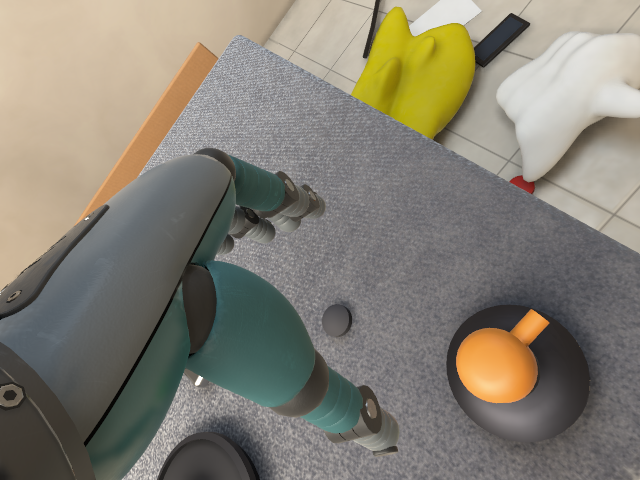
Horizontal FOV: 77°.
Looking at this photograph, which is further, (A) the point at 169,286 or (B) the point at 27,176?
(B) the point at 27,176

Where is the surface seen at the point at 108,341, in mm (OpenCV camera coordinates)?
(-38, 18, 73)

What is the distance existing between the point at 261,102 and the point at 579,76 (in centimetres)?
80.6

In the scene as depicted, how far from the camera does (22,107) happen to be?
165.2 centimetres

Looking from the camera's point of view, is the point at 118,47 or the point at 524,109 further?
the point at 118,47

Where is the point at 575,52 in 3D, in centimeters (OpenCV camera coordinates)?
(65.2, -47.8, 103.4)

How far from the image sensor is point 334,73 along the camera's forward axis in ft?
5.60

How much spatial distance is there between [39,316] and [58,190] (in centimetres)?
219.5

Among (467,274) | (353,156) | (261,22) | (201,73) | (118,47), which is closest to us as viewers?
(467,274)

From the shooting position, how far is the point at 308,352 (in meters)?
0.12

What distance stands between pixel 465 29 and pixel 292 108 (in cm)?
93.5

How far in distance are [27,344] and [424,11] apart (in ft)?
5.77

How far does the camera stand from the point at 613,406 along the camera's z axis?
336mm

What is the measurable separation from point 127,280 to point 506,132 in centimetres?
130.4

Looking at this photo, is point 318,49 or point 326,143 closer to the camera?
point 326,143

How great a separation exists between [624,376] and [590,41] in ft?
3.32

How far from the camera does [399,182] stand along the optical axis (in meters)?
0.52

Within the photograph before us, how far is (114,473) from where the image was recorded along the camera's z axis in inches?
2.88

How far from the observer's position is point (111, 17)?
5.416 ft

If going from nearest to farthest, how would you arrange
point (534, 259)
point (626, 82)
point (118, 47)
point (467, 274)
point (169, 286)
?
point (169, 286)
point (534, 259)
point (467, 274)
point (626, 82)
point (118, 47)

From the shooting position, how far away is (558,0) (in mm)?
1233

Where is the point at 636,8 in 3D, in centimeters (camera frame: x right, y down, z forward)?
(85.6, -62.6, 109.7)

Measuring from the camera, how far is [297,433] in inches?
19.50
